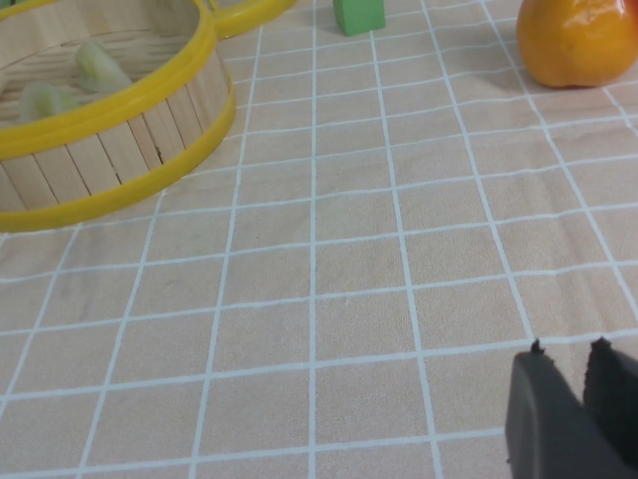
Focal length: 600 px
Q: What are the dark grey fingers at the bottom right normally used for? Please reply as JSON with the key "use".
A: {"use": "gripping and picking up objects"}
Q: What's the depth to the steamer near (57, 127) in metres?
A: About 0.356 m.
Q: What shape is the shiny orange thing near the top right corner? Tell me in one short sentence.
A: It is rounded, a bit like a ball.
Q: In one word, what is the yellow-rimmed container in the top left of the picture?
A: Steamer
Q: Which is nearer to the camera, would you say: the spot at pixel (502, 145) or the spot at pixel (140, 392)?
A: The spot at pixel (140, 392) is closest.
